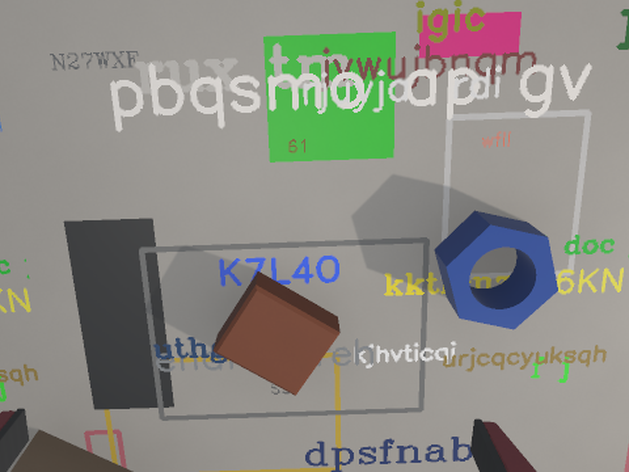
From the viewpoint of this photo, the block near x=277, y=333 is 19.1 cm away.
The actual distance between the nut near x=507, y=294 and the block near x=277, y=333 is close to 7.8 cm.
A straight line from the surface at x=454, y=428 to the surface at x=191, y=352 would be 10.2 cm long.
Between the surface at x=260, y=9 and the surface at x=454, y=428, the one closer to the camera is the surface at x=260, y=9.
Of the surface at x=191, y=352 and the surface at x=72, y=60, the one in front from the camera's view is the surface at x=72, y=60.
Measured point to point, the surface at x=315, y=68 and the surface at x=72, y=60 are 7.4 cm apart.
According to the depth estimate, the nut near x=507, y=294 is 19.6 cm from the camera.
